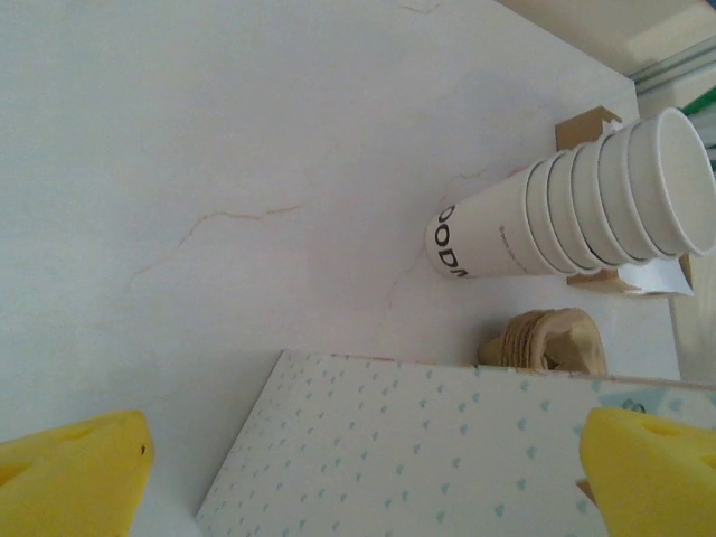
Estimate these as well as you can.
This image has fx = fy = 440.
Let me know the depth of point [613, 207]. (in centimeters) about 25.1 centimeters
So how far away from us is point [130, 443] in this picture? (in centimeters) about 8.7 centimeters
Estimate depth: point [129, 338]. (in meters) about 0.246 meters
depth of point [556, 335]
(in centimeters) about 37.0 centimeters
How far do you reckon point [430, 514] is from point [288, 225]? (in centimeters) about 21.7 centimeters
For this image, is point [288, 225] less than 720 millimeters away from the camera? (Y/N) Y
